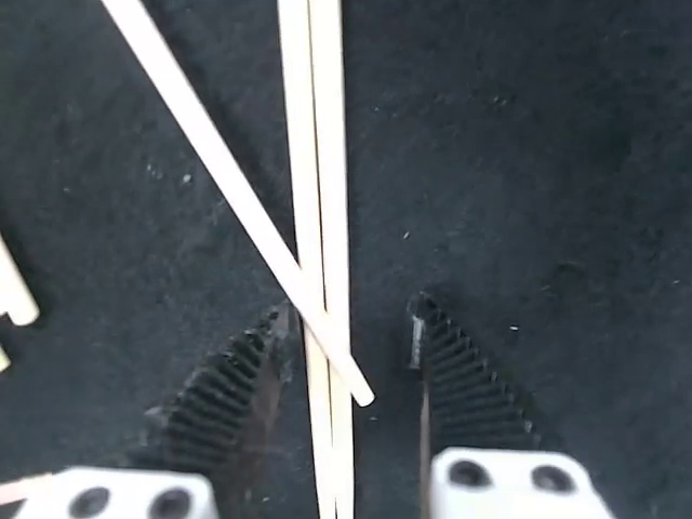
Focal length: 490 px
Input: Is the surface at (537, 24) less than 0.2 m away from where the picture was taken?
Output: Yes
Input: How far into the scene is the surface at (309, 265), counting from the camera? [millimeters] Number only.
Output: 129
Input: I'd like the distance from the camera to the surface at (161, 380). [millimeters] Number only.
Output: 134
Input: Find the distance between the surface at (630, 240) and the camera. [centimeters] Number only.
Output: 13.2
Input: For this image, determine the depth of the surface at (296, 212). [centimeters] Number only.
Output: 12.4
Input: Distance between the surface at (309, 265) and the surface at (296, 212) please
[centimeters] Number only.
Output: 1.5
